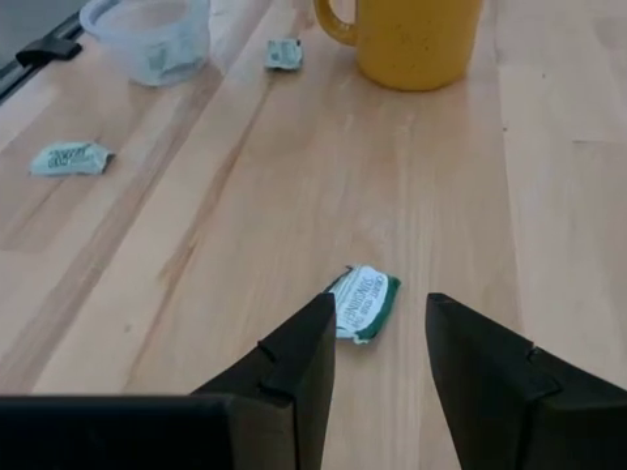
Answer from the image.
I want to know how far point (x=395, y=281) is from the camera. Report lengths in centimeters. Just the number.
22.7
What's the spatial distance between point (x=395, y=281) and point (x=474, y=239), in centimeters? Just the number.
5.8
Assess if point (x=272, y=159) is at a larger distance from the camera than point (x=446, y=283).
yes
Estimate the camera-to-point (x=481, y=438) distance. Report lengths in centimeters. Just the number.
7.3
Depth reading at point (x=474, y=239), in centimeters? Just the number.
24.4
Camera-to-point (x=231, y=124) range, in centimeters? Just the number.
33.6
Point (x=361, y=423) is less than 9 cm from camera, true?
no
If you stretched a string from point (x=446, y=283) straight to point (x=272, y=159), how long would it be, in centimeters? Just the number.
15.1
